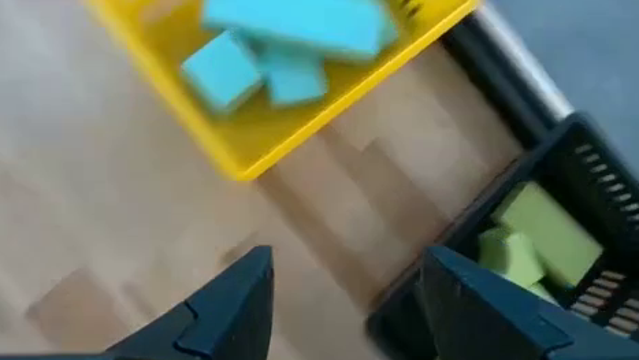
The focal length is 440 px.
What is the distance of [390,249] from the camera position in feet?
0.85

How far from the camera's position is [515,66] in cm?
26.1

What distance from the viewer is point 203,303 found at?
0.07 m

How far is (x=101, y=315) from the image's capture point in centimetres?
22.8

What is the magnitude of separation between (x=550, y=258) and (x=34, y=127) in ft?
0.96

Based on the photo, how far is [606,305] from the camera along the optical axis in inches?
9.87

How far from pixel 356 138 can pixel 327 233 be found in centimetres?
5.7

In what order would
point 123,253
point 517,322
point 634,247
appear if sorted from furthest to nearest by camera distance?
point 634,247 → point 123,253 → point 517,322

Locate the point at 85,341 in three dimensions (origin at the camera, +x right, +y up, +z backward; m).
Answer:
(-0.121, -0.084, -0.225)

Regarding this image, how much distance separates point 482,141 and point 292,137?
0.446 feet

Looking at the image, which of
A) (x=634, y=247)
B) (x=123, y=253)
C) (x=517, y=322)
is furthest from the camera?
(x=634, y=247)

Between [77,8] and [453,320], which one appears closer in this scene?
[453,320]

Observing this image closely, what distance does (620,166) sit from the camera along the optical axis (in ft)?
0.75

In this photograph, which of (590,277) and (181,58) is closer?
(181,58)

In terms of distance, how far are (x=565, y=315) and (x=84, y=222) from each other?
0.23 m

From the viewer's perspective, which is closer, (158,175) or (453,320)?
(453,320)

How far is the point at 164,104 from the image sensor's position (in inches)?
9.61

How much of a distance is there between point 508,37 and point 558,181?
0.09m

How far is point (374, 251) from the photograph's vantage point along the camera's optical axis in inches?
10.09

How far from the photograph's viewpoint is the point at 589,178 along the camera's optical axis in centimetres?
24.5

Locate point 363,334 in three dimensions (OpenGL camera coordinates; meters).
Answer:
(0.025, -0.087, -0.250)

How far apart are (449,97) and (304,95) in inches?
3.72

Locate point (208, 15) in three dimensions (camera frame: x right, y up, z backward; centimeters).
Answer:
(-5.4, 8.0, -21.8)
